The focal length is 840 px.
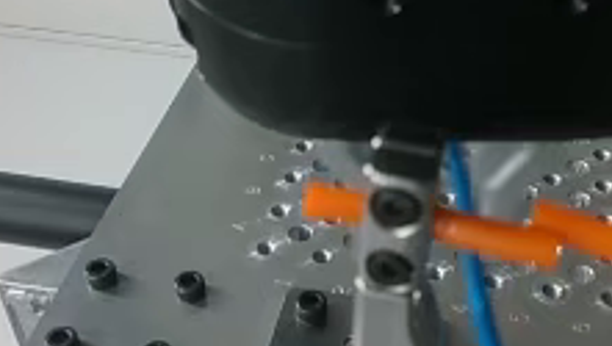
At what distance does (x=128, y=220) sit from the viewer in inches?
12.35

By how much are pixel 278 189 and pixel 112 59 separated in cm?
142.9

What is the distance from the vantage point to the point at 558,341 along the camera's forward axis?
0.266 metres

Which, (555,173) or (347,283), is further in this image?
(555,173)

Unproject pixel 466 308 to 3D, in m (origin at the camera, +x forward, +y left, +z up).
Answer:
(0.277, -0.053, -0.045)

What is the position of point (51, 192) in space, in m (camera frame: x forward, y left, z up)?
(0.370, 0.109, -0.008)

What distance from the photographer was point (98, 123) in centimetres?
153.8

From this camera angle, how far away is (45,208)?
0.366 metres

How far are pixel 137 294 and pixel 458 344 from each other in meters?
0.108

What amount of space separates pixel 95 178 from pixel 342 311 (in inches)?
47.67

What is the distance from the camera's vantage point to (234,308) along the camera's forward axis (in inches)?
11.02

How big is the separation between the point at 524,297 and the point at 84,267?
0.496ft

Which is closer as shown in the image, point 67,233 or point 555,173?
point 555,173

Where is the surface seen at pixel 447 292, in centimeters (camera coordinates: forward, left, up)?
(28.3, -4.8, -4.1)

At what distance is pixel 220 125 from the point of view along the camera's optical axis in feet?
1.173

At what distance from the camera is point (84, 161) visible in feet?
4.791

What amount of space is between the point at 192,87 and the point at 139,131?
116.8 cm

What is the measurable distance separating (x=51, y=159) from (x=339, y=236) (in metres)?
1.242

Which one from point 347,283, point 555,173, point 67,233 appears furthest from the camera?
point 67,233

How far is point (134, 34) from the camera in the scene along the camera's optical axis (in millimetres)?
1673

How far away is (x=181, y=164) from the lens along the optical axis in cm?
33.9

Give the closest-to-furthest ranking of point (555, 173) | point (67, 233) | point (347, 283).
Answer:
point (347, 283)
point (555, 173)
point (67, 233)
